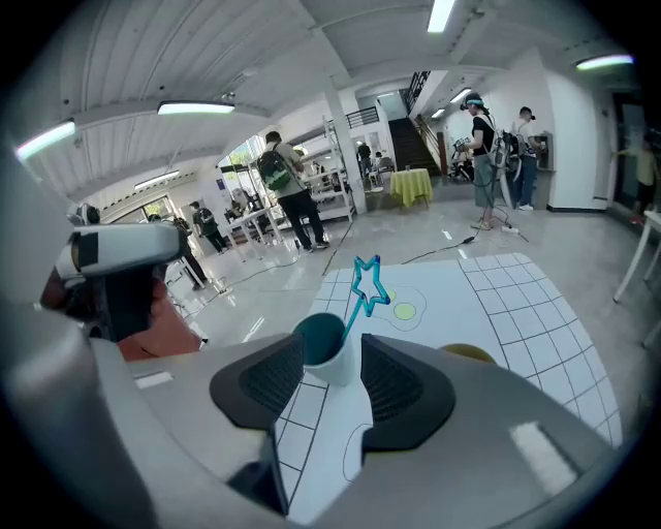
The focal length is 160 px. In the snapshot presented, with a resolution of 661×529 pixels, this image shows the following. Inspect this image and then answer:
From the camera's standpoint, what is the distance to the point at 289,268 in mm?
2061

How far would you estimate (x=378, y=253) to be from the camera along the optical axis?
173.5 cm

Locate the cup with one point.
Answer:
[328,365]

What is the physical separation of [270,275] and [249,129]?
143.94 inches

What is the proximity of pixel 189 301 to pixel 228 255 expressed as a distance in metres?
1.712

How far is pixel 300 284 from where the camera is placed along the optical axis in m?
1.670

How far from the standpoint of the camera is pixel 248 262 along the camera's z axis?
2740 millimetres

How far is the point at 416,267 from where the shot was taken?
0.433 metres

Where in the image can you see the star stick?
(369, 281)

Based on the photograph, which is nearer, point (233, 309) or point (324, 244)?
point (233, 309)

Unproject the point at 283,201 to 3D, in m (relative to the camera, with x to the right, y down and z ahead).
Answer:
(-0.603, -0.744, 1.886)

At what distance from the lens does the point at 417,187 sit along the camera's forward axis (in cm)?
210.4

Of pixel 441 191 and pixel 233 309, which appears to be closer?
pixel 233 309

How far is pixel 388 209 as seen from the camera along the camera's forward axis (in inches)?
116.06

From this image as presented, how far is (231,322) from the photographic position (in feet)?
4.703

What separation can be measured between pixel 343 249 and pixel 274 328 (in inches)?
49.81

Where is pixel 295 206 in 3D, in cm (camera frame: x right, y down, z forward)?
(-44.7, -69.5, 192.4)

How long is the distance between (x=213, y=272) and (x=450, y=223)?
4443 millimetres

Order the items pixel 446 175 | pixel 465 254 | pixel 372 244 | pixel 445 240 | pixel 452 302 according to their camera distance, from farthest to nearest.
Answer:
1. pixel 446 175
2. pixel 372 244
3. pixel 445 240
4. pixel 465 254
5. pixel 452 302
